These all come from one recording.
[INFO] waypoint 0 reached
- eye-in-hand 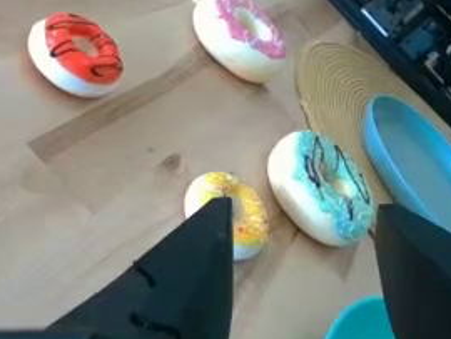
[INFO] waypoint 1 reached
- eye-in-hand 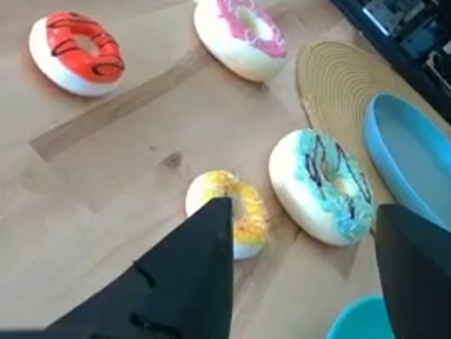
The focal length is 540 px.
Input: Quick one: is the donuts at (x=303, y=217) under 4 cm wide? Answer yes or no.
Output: no
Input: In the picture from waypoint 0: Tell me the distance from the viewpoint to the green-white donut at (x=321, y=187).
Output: about 34.9 cm
